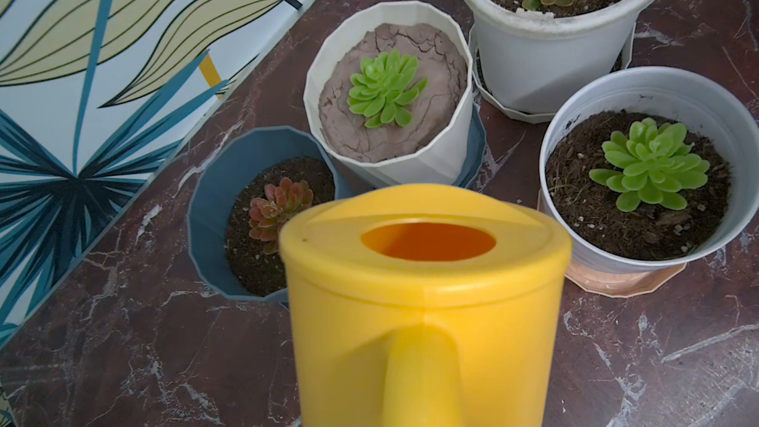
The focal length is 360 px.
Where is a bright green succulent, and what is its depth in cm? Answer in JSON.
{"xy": [379, 99], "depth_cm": 28.2}
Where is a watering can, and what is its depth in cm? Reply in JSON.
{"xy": [425, 271], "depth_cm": 8.3}
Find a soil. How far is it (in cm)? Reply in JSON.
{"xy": [657, 233], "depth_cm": 24.5}
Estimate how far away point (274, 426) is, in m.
0.376
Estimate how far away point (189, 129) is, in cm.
50.2
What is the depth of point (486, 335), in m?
0.087
